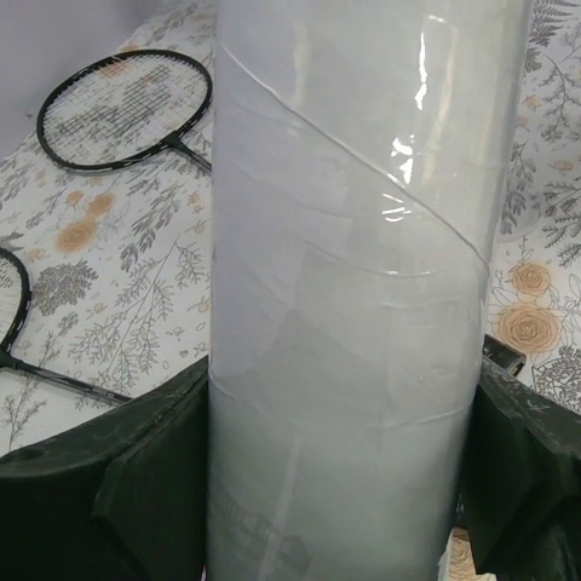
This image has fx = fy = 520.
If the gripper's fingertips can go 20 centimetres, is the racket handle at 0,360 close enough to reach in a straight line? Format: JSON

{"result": false}

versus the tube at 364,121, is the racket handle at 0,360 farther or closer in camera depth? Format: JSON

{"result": "farther"}

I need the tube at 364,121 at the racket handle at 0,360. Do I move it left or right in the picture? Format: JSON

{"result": "left"}

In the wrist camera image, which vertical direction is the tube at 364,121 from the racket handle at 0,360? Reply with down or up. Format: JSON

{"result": "up"}

